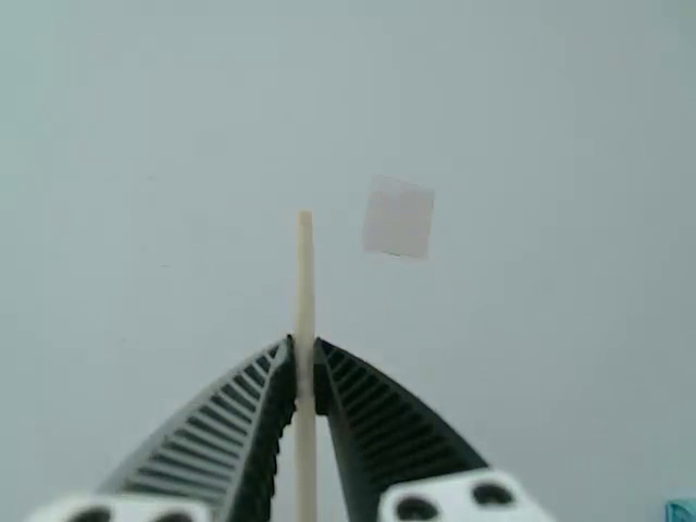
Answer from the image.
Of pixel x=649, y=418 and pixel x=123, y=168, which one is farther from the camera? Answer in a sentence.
Pixel x=649, y=418 lies farther out.
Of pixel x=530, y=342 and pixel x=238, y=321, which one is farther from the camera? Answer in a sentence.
Pixel x=530, y=342 lies farther out.
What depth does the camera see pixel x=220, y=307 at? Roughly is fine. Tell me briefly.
Maybe 343 millimetres.
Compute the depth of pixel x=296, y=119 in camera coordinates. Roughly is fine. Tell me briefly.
Roughly 353 millimetres.
